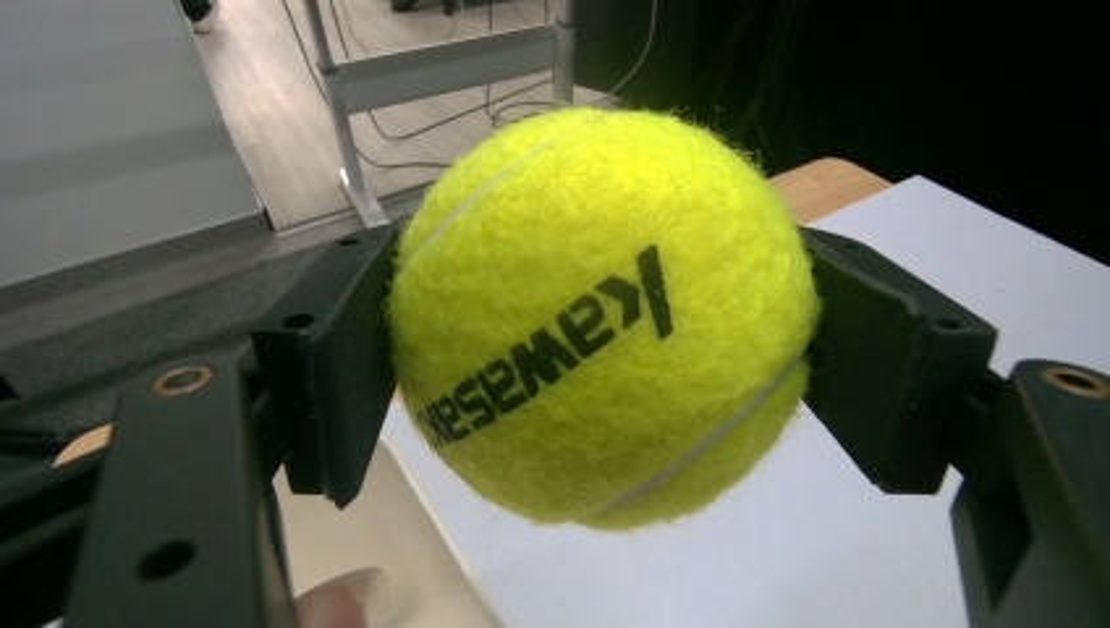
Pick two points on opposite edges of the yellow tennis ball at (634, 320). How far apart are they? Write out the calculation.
Real size ≈ 6.6 cm
Edges: (392, 298), (806, 337)
Size in the image = sqrt((806 - 392)^2 + (337 - 298)^2) = 416 px
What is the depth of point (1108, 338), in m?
0.437
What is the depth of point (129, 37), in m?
1.182
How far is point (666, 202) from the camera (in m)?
0.078
